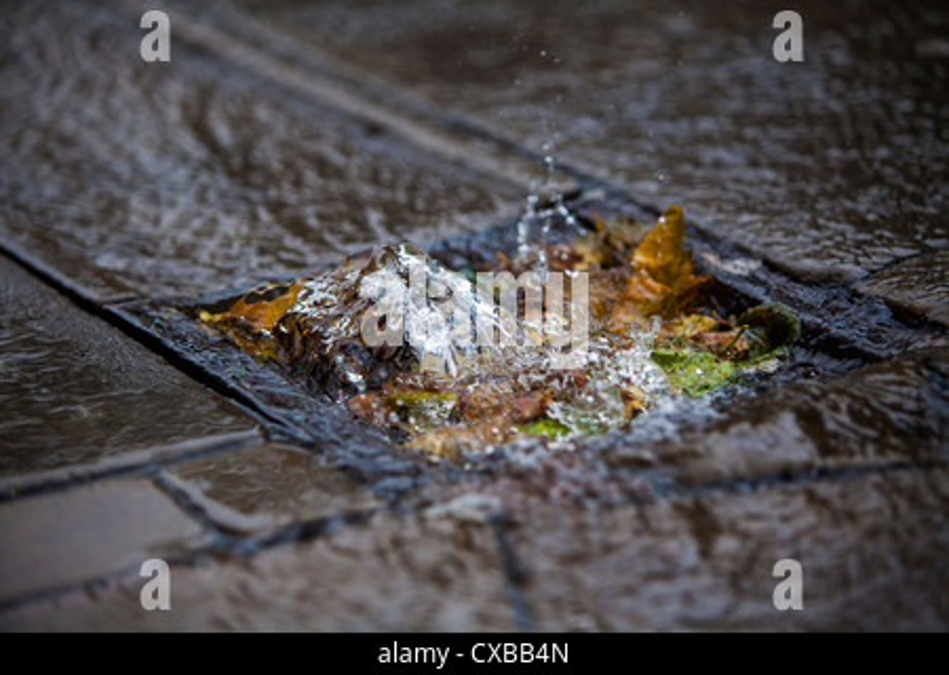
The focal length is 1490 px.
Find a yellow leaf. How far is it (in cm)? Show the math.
Location: (665, 249)
Edge pixels: (663, 283), (673, 205)
Apparent size = √((673 - 663)² + (283 - 205)²) = 79 px
True size ≈ 5.6 cm
Distance = focal length · true size / apparent size = 1490 · 5.6 / 79 = 105.6 cm
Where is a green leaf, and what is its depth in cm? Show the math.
Location: (694, 370)
Edge pixels: (652, 359), (732, 378)
Apparent size = √((732 - 652)² + (378 - 359)²) = 82 px
True size ≈ 5.4 cm
Distance = focal length · true size / apparent size = 1490 · 5.4 / 82 = 98.1 cm
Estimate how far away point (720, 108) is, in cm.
137.1
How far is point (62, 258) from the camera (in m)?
1.12
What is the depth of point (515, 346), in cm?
99.4
